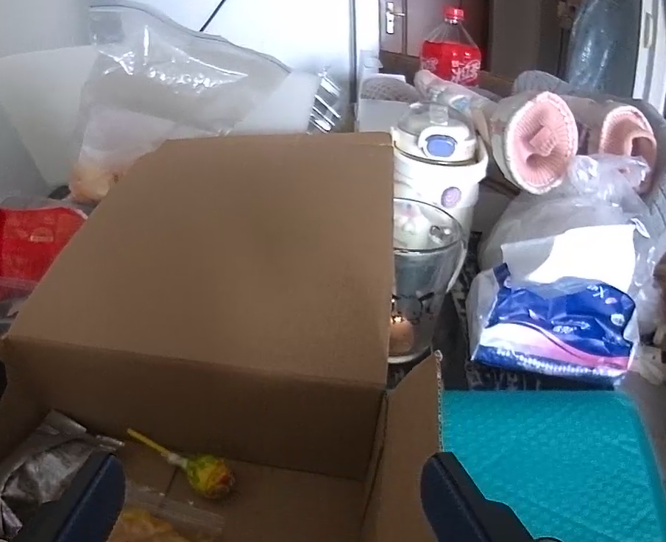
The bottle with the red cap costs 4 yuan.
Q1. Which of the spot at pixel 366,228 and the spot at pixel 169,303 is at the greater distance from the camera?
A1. the spot at pixel 366,228

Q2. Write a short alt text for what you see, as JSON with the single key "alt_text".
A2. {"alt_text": "An open cardboard box with a few items inside, surrounded by household clutter"}

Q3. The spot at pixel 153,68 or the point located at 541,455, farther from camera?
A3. the spot at pixel 153,68

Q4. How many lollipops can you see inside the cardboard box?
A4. Just one

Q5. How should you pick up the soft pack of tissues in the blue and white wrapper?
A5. Grip it gently so it isn't crushed

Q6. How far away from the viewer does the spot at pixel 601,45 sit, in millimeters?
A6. approximately 1473 mm

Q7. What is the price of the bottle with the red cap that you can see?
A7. The bottle with the red cap costs 4 yuan.

